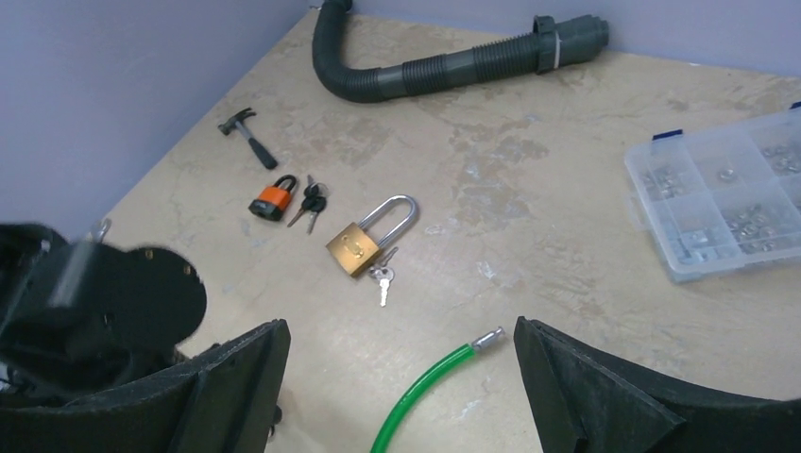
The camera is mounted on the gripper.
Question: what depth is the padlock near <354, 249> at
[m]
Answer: 0.469 meters.

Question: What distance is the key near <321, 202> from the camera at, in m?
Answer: 0.537 meters.

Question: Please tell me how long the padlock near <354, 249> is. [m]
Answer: 0.118 meters.

